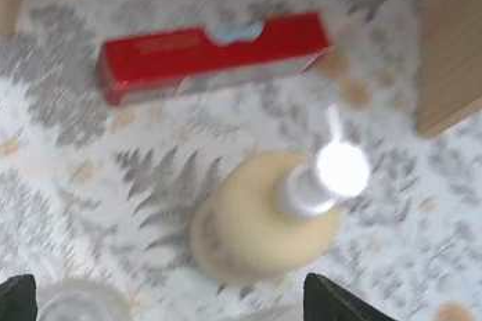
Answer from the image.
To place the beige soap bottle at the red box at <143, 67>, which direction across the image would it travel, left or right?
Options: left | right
left

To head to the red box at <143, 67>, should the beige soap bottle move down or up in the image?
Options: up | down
up

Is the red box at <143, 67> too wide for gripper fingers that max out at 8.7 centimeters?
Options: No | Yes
No

